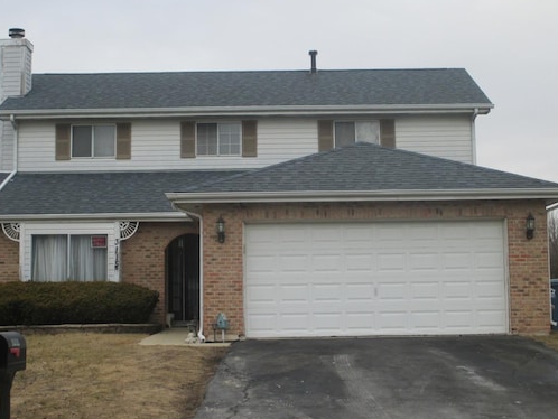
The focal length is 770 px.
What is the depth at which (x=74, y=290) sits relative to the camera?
17.4 m

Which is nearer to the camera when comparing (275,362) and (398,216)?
(275,362)

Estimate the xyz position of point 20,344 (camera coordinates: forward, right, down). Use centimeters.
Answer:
(643, -217, 113)

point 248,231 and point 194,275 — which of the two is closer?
point 248,231

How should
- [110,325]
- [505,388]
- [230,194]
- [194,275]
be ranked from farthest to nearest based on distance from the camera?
[194,275] → [110,325] → [230,194] → [505,388]

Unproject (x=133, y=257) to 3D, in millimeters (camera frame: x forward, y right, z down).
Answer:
(18833, -3567, 1170)

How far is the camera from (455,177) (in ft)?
49.9

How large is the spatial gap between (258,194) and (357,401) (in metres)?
5.52

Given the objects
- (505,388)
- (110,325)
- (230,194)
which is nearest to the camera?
(505,388)

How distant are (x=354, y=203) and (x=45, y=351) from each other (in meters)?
6.29

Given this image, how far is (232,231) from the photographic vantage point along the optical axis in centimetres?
1460

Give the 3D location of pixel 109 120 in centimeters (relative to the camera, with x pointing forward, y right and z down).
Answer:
(2129, -473, -248)

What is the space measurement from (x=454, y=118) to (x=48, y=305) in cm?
1201

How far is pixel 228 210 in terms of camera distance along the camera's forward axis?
577 inches

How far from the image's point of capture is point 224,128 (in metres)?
21.5

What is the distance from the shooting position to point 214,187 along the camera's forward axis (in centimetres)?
1459

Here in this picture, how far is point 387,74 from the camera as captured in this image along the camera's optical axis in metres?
24.2

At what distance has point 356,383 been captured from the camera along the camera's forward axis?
1077cm

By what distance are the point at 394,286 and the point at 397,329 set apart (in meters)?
0.83

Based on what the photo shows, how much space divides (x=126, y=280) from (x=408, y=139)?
28.5ft

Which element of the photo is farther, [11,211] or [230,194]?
[11,211]

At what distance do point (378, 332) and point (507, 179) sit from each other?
13.0 feet

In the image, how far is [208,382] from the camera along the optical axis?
11019mm
